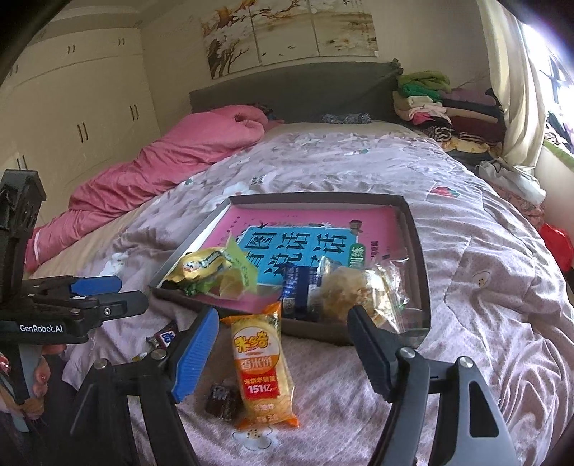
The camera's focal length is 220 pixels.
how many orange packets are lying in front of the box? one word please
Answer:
one
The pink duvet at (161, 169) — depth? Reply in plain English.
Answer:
It's about 65.7 cm away.
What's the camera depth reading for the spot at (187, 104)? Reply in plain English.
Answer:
Its depth is about 201.6 cm.
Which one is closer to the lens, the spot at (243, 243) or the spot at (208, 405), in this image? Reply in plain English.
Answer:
The spot at (208, 405) is closer to the camera.
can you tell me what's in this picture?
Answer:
a black gripper is reaching over a bed with an open box of snack packets on it, an orange packet lying in front, and piles of folded clothes at the back.
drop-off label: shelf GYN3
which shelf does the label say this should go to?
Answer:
shelf GYN3
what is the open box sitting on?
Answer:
it's sitting on a bed with a rumpled, light patterned cover.
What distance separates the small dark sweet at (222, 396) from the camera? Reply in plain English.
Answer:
14.1 cm.
